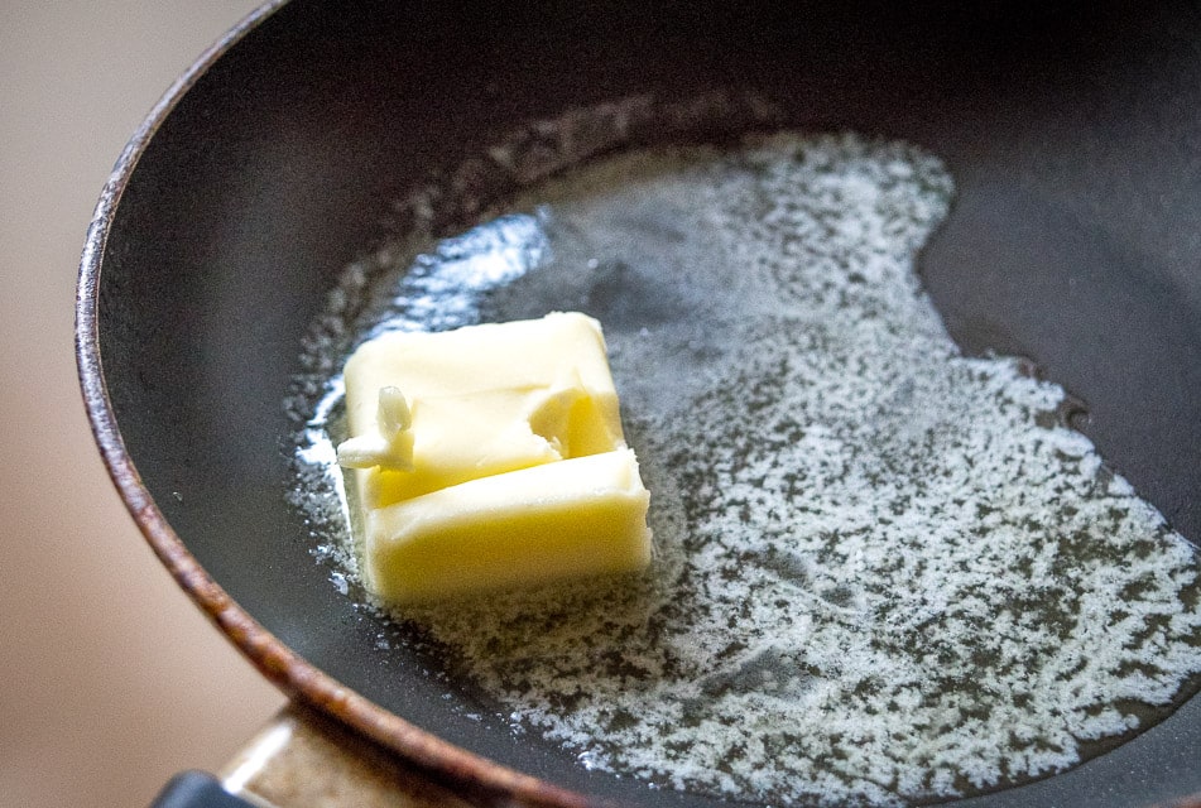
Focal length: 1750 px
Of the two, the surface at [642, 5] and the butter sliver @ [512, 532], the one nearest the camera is the butter sliver @ [512, 532].
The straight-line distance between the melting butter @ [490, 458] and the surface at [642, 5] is 11 centimetres.
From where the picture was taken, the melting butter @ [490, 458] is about 23 centimetres away.
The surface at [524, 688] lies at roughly 23 centimetres from the camera.
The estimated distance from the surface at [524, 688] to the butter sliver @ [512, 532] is 2 centimetres.
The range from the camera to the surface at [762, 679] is 23 centimetres.
